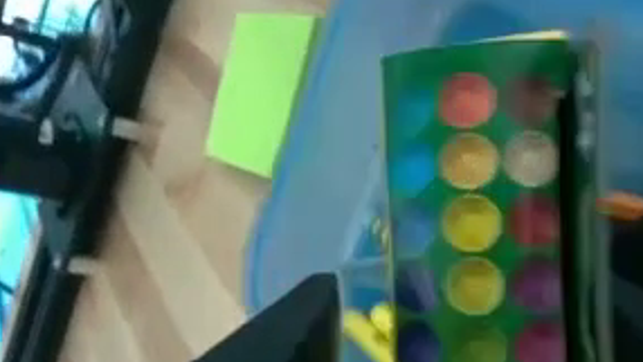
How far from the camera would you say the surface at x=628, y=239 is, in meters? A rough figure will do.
About 0.16 meters from the camera.
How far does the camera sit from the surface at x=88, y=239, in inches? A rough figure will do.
22 inches or so.
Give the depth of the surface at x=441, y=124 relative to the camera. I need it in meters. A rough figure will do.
0.09 meters.
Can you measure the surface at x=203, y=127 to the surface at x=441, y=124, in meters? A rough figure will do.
Just about 0.36 meters.
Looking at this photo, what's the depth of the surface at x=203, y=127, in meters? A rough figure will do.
About 0.43 meters from the camera.
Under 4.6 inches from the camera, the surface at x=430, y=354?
Yes
